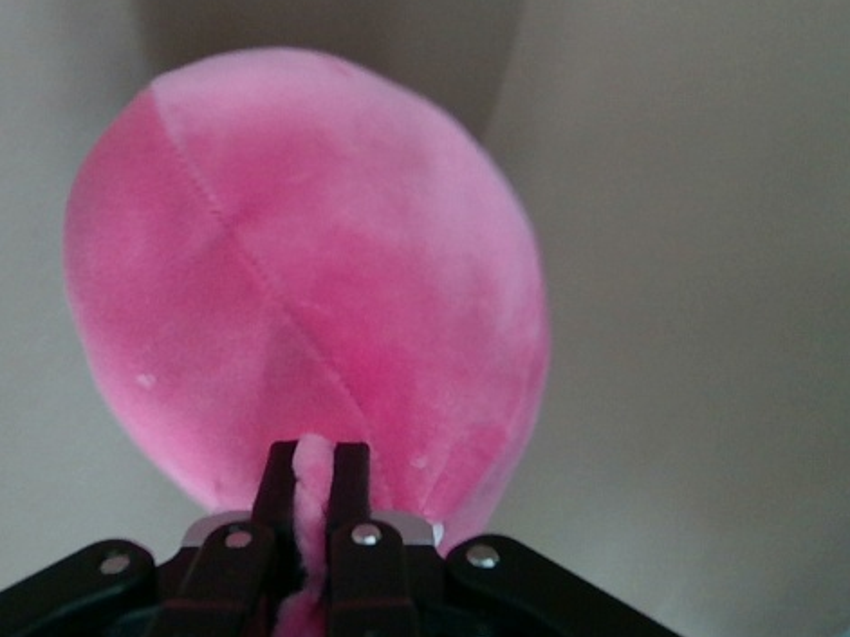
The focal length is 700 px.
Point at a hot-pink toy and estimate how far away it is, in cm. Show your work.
Pixel: (302, 258)
Opposite edges: (66, 247), (545, 328)
Apparent span = sqrt((545 - 66)^2 + (328 - 247)^2) = 486 px
Physical span ≈ 13.1 cm
Depth = focal length * physical span / apparent span = 700 * 13.1 / 486 = 18.9 cm
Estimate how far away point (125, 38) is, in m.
0.289
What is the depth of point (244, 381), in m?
0.168
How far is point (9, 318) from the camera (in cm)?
35.2
